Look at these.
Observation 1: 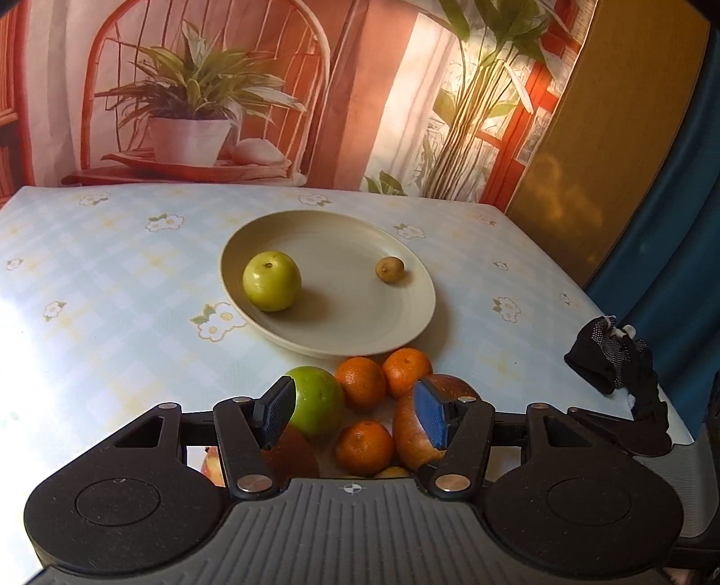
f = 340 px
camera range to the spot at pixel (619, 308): 64cm.
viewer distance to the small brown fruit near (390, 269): 32cm.
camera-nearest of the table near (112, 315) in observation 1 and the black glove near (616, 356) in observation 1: The table.
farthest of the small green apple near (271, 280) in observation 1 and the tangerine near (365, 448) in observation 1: The small green apple.
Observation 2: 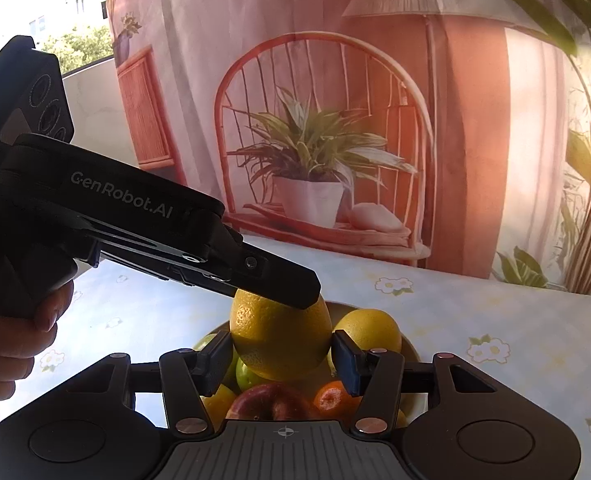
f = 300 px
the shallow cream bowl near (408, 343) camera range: 21cm.
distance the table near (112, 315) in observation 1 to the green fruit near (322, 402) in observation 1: 19cm.
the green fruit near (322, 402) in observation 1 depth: 18cm.
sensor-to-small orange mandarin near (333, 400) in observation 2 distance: 17cm.
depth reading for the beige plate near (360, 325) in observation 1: 29cm.
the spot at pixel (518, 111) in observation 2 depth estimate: 29cm.
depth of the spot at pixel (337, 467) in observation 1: 19cm.
